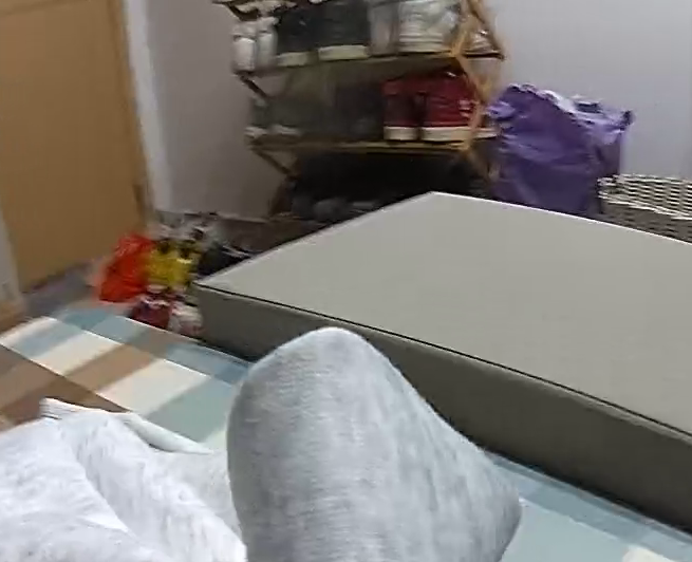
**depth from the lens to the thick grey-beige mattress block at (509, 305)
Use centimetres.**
40.8 cm.

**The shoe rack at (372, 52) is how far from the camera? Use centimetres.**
146.4 cm.

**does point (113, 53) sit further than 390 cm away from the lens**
No.

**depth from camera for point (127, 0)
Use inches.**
92.0 in.

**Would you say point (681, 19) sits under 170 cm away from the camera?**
Yes.

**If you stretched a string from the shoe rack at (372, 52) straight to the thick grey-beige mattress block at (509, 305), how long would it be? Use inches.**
47.0 in.

